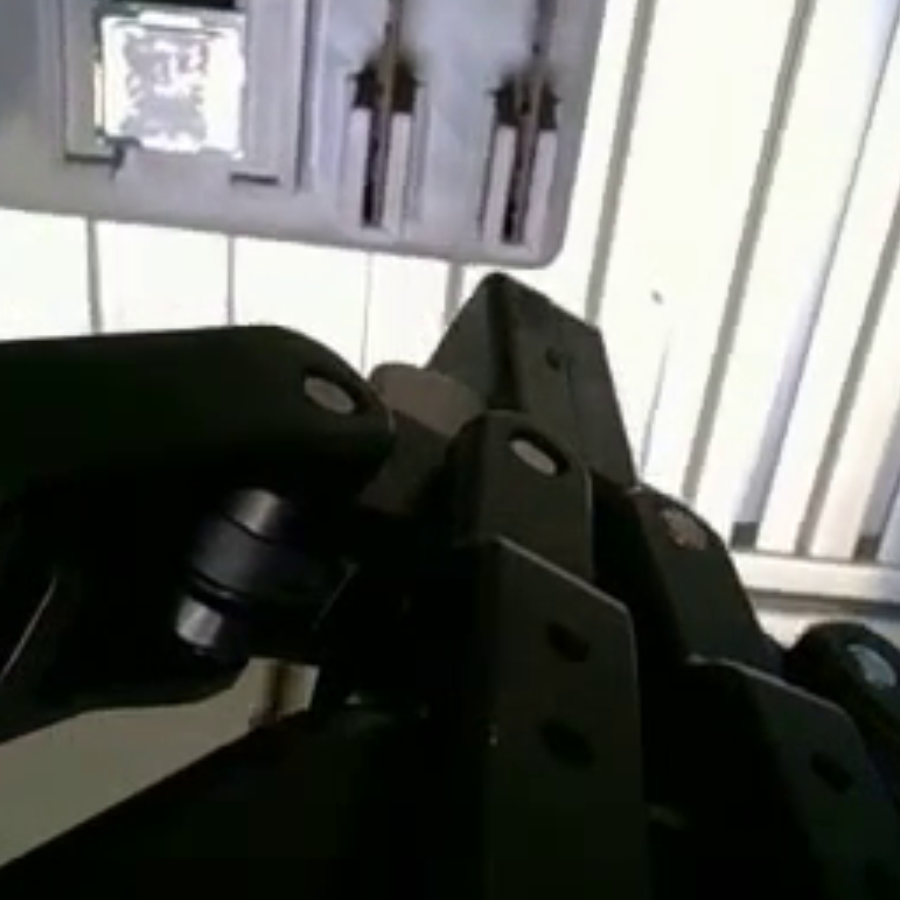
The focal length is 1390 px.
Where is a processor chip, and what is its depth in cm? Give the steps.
Location: (173, 61)
Endpoints: (94, 74), (244, 85)
Span in pixels = sqrt((244 - 94)^2 + (85 - 74)^2) = 150 px
Physical span ≈ 3.7 cm
Distance = focal length * physical span / span in pixels = 1390 * 3.7 / 150 = 34.3 cm
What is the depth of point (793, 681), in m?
0.112
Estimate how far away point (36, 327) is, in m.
0.400
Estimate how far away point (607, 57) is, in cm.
35.5
